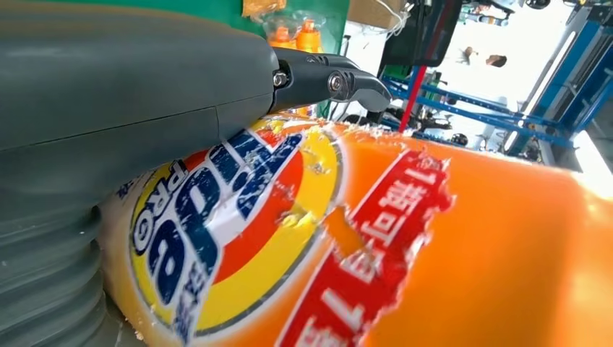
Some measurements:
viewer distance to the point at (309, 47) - 525 mm
